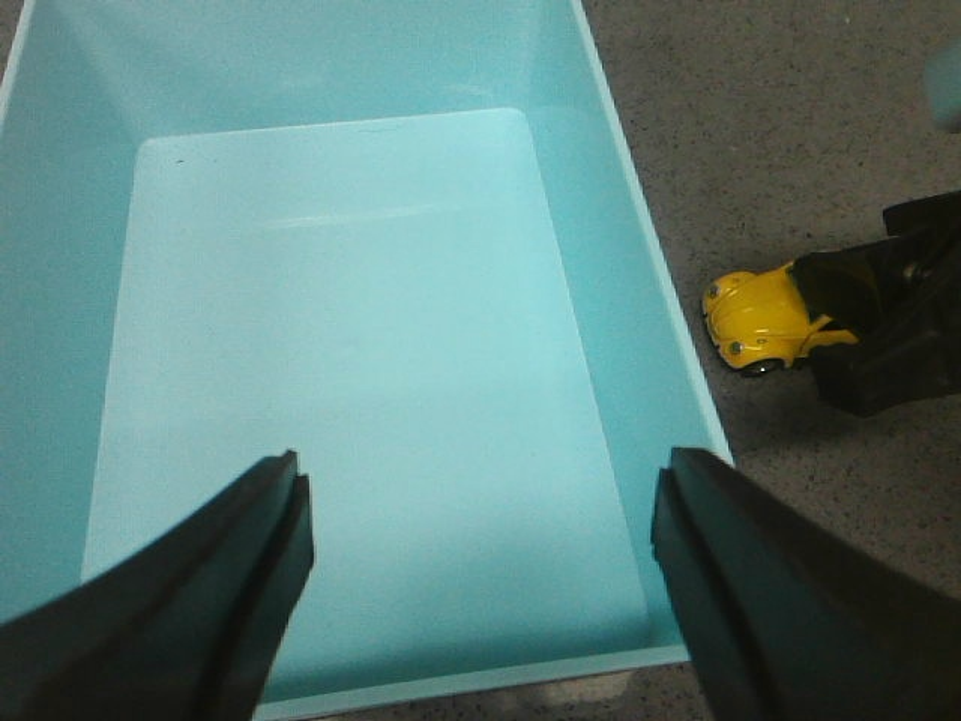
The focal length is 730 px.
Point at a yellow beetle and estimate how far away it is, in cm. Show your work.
Location: (762, 326)
Edge pixels: (760, 273), (793, 363)
Span in the image = sqrt((793 - 760)**2 + (363 - 273)**2) = 96 px
True span ~ 4.3 cm
Depth = focal length * true span / span in the image = 730 * 4.3 / 96 = 32.7 cm
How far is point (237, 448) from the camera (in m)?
0.32
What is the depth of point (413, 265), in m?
0.37
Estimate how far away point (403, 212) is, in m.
0.38
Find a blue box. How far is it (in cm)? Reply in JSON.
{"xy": [338, 232], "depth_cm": 37.7}
